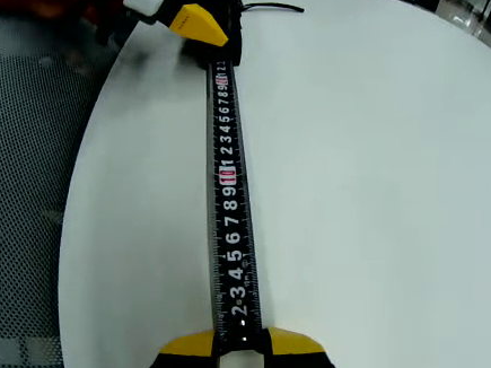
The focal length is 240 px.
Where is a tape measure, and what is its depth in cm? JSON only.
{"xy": [234, 266], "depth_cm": 12.2}
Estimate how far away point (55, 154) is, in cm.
17.9
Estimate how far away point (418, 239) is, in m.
0.138
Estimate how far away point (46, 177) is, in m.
0.167
